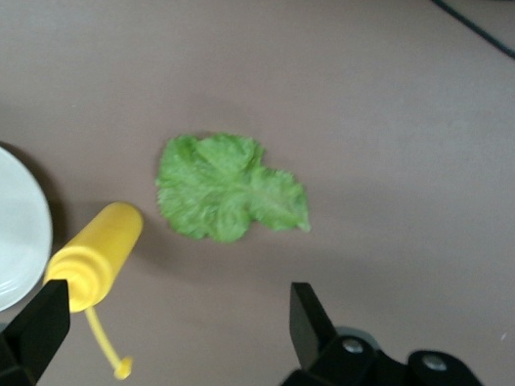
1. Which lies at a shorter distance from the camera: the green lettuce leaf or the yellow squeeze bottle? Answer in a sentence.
Between the green lettuce leaf and the yellow squeeze bottle, the one that comes first in depth is the yellow squeeze bottle.
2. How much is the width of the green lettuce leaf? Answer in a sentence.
For the green lettuce leaf, the width is 4.2 inches.
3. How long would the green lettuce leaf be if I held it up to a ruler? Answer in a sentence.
Along its longest axis, the green lettuce leaf measures 5.9 inches.
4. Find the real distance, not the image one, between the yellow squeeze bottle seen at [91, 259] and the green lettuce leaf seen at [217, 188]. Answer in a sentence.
The real-world distance between the yellow squeeze bottle seen at [91, 259] and the green lettuce leaf seen at [217, 188] is approximately 6.1 inches.
